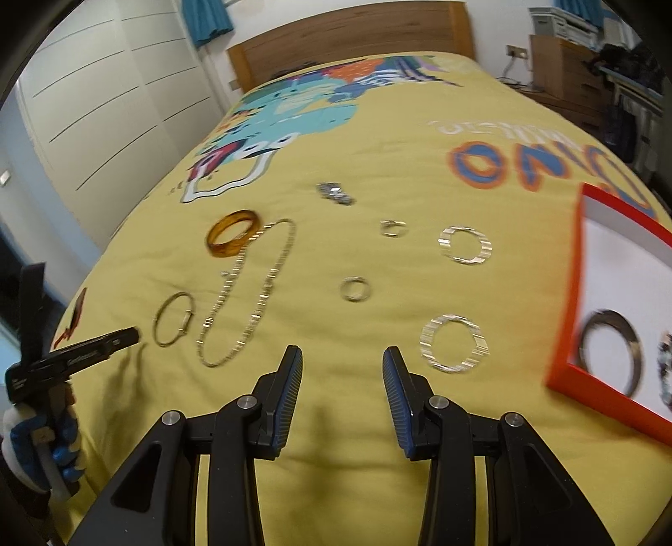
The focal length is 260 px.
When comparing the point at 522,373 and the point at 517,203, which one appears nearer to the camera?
the point at 522,373

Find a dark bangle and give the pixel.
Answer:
[611,350]

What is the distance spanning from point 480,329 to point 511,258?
74 millimetres

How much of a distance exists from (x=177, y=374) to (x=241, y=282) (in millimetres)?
111

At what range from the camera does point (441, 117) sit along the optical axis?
0.394 m

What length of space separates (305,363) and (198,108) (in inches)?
76.46

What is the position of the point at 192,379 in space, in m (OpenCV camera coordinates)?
(-0.130, 0.080, 0.187)

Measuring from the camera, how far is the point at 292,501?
115 millimetres

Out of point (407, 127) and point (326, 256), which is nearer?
point (326, 256)

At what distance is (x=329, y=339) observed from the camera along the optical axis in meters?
0.178

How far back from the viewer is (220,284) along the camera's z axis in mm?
246

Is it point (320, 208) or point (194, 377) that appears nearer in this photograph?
point (194, 377)

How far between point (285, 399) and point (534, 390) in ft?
0.487

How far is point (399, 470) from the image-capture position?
11.6cm

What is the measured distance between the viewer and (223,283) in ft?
0.809

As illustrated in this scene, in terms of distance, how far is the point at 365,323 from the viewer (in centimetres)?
17.8

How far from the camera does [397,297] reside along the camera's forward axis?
0.600ft

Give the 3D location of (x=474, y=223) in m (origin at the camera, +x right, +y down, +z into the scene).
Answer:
(0.120, -0.058, 0.208)

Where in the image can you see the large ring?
(455, 344)
